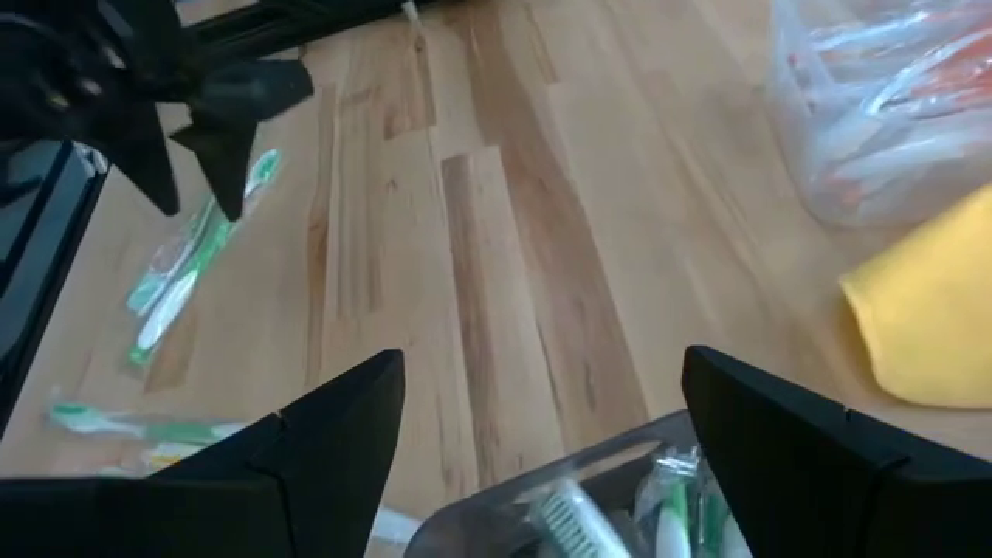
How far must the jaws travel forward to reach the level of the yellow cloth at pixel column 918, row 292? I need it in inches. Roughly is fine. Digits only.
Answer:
4
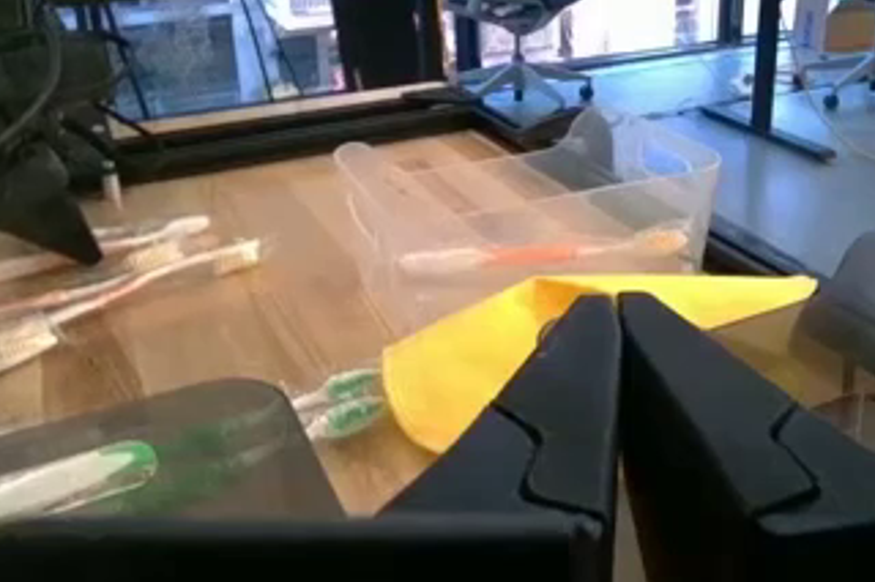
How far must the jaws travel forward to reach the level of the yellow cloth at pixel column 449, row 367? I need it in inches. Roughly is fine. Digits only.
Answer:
9
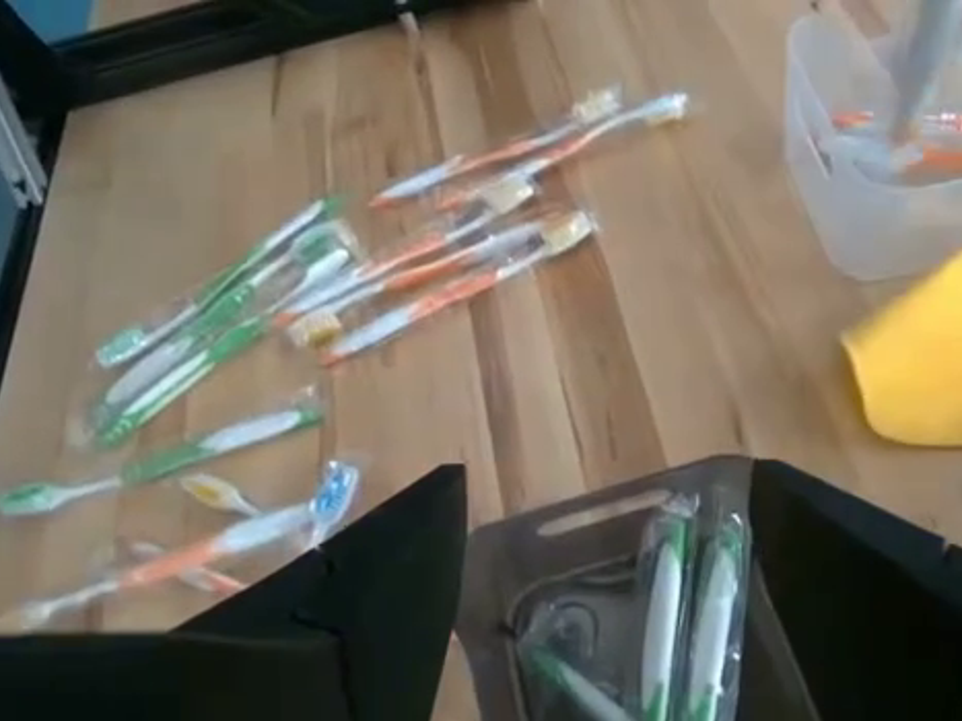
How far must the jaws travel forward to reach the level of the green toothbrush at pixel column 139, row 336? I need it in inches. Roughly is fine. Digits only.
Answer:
12
